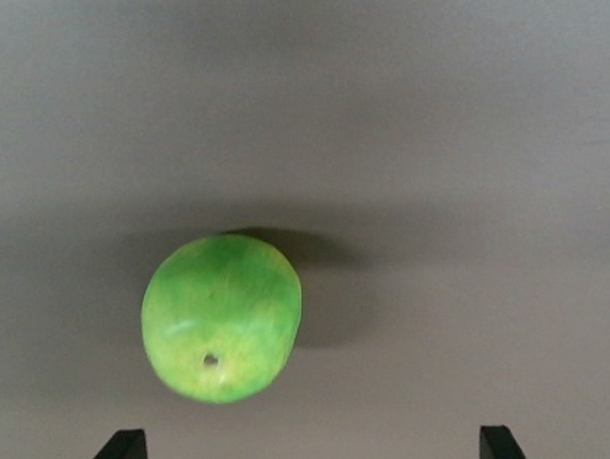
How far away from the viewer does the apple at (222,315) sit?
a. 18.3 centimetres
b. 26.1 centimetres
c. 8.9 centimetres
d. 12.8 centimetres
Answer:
b.
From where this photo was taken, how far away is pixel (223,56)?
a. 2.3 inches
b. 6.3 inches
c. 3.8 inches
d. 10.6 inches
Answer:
d.
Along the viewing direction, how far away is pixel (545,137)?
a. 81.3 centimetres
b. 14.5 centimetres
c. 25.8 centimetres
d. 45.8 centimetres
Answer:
c.
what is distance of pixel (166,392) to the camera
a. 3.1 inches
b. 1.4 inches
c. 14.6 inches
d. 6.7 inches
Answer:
c.
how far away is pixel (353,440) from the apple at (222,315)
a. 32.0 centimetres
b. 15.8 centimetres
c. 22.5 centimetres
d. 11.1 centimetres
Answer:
b.
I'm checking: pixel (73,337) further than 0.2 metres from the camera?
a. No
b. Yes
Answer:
b.
